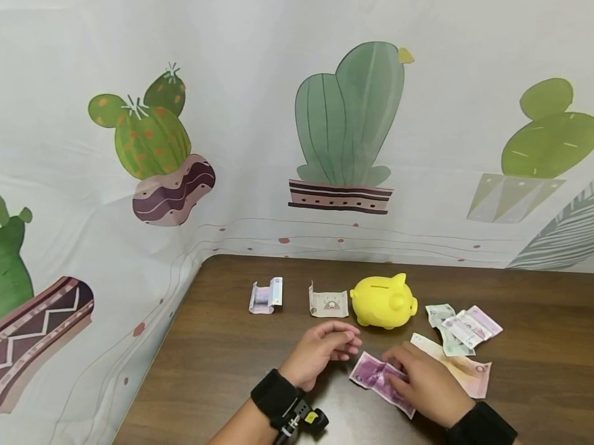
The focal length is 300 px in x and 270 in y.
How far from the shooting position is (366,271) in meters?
0.69

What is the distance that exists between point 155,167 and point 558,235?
0.75 meters

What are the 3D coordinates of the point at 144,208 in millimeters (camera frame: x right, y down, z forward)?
(-246, -25, 486)

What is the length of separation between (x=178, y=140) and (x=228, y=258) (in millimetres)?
373

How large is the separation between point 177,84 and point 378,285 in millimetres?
479

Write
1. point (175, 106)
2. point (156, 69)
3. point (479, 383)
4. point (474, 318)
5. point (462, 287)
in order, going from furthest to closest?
point (462, 287)
point (474, 318)
point (479, 383)
point (175, 106)
point (156, 69)

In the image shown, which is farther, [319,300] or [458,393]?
[319,300]

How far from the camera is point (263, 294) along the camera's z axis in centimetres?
64.6

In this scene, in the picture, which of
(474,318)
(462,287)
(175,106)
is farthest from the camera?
(462,287)

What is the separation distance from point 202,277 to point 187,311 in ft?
0.33

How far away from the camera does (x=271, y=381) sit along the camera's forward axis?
0.40 m

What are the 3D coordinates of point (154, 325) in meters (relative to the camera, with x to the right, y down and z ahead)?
(-0.261, 0.209, 0.550)

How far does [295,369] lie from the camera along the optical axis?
41.5 centimetres

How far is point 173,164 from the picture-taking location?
459 millimetres

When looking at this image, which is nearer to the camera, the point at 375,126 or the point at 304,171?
the point at 375,126

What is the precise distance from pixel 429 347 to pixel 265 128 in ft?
1.67

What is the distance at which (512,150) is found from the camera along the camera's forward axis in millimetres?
435

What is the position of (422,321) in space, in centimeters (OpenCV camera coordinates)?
(24.6, 21.7, 57.5)

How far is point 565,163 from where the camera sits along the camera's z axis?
43.9 cm

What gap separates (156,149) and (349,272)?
0.48 m

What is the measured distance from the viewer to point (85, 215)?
15.98 inches

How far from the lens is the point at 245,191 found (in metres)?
0.57

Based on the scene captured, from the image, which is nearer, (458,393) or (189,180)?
(458,393)
